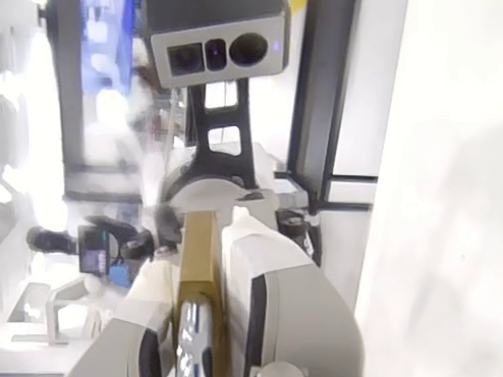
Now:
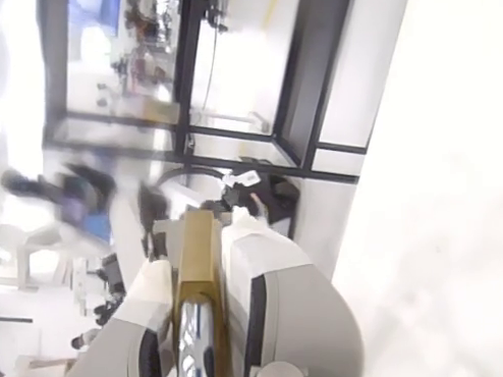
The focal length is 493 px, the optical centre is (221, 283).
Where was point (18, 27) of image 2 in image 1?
[38, 94]
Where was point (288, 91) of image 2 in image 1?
[299, 129]
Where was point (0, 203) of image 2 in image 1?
[28, 262]
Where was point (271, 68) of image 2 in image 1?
[280, 111]
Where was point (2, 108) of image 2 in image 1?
[26, 171]
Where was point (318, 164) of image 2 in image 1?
[333, 196]
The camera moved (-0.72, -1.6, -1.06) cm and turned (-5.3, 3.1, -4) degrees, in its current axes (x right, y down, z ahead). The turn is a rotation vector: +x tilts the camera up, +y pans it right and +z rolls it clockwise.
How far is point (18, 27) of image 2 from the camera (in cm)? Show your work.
Same point in image 1: (38, 94)
Lens distortion: too large to triangulate
Depth by eye ≈ 487.7 cm
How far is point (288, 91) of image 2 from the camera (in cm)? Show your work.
Same point in image 1: (299, 129)
Lens distortion: small
Without the rotation = (299, 129) rotated by (5.3, -3.1, 4) degrees = (286, 84)
Parallax in y = 84 - 91 = -7 px, too small to triangulate
Depth by eye ≈ 142.0 cm
